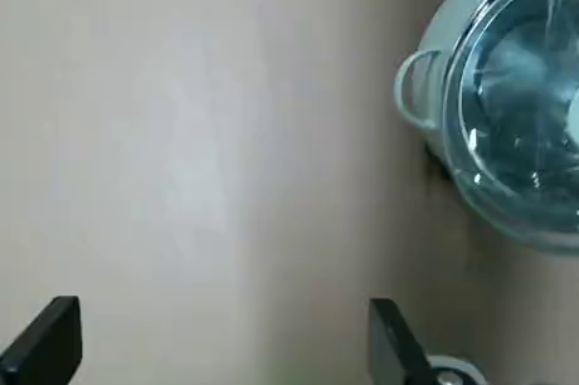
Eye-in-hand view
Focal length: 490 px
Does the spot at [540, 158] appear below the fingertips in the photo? No.
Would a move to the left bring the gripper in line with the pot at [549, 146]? No
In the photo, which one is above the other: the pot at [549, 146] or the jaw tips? In the photo, the pot at [549, 146] is above the jaw tips.
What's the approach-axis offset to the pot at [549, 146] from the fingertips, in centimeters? Roughly 32.5 cm ahead of the tips.
